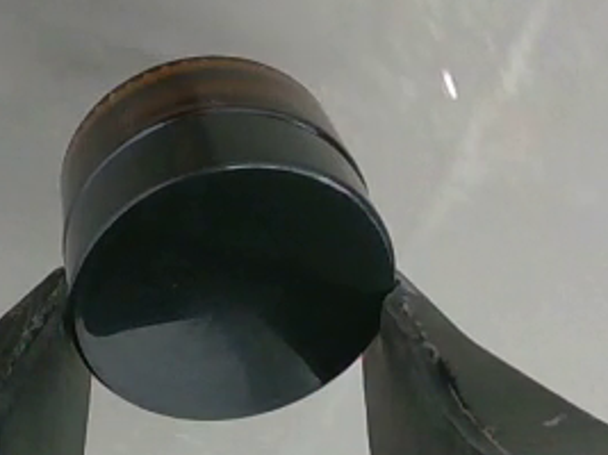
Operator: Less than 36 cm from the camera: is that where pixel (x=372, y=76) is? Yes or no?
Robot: Yes
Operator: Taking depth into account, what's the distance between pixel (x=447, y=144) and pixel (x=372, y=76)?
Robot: 2.3 cm
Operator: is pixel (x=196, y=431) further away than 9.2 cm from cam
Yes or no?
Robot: Yes
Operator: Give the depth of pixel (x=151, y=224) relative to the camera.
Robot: 11.8 cm
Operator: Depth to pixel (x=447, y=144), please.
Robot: 19.8 cm
